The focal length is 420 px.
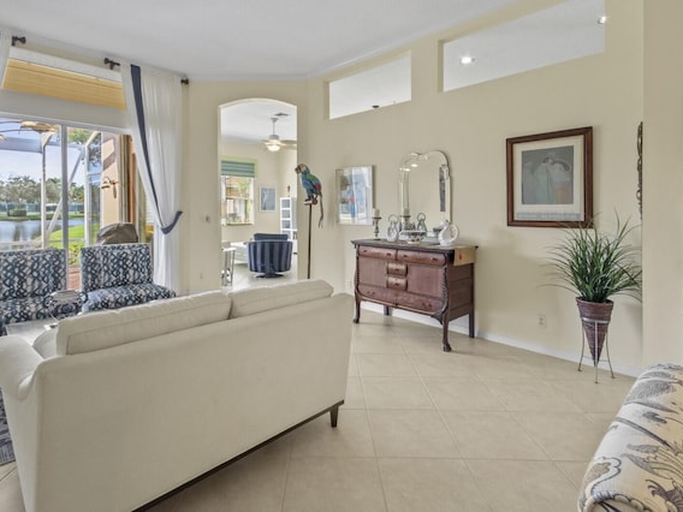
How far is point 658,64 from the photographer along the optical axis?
249 centimetres

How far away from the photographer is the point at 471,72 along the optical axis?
530 centimetres

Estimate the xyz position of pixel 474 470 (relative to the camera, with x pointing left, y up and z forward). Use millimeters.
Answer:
(-634, -1027, 2053)

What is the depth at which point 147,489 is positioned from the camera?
5.08ft

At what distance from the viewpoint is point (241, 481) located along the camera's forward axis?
1.91 meters

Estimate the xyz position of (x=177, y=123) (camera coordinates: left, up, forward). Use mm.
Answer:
(2177, 1760, 5522)

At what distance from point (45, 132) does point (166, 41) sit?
72.1 inches

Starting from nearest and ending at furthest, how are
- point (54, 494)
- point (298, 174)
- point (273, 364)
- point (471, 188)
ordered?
point (54, 494) → point (273, 364) → point (471, 188) → point (298, 174)

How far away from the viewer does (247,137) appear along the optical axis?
9.76m

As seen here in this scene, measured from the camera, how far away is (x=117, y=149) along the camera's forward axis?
5.79 meters

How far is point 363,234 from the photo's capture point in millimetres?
5246

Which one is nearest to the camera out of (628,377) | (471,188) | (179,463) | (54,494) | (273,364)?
(54,494)

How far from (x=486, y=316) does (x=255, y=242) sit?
16.0ft

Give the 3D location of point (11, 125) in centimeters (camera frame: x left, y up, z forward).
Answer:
(370, 146, 460)

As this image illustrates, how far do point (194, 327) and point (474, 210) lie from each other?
320 cm

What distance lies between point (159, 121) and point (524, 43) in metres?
4.37

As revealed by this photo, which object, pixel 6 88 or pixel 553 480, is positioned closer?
pixel 553 480

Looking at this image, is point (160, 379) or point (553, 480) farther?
point (553, 480)

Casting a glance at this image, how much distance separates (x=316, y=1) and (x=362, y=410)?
11.5 ft

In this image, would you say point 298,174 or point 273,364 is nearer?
point 273,364

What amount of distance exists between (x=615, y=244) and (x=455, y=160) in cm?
162

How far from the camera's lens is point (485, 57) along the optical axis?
4847mm

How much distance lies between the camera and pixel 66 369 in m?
1.28
